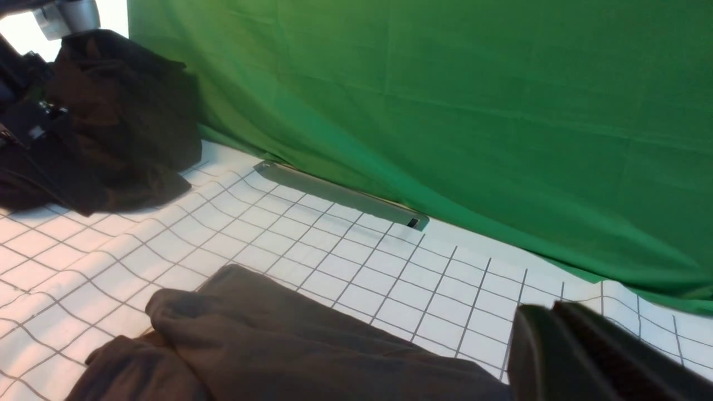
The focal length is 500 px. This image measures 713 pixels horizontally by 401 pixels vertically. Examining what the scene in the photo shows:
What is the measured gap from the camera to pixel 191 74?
80.9 cm

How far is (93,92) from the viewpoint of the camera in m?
0.69

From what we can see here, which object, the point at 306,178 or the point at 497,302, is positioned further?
the point at 306,178

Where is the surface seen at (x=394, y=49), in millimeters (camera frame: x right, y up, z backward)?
(34, 194, -613)

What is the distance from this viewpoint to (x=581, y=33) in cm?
50.5

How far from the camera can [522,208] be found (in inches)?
24.91

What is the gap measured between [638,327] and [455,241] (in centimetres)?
22.6

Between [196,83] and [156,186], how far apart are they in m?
0.20

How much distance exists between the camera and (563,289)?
59.2 cm

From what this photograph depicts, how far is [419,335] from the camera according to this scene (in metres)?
0.51

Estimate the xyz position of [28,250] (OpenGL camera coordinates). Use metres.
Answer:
(-0.381, -0.046, -0.571)

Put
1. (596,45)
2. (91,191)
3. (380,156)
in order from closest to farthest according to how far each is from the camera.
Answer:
(91,191)
(596,45)
(380,156)

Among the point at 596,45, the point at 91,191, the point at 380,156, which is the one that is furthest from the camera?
the point at 380,156

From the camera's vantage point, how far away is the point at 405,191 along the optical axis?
27.30 inches

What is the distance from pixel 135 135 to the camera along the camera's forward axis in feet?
2.41

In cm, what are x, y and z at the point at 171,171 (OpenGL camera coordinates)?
(-28.0, 5.5, -73.0)

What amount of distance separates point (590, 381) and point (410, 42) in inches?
22.20

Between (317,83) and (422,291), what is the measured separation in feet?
1.05

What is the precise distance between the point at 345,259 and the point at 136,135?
36.9 centimetres

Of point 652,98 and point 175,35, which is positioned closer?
point 652,98

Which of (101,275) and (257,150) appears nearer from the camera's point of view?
(101,275)

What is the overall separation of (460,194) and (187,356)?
1.275 ft

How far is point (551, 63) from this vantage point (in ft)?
1.75
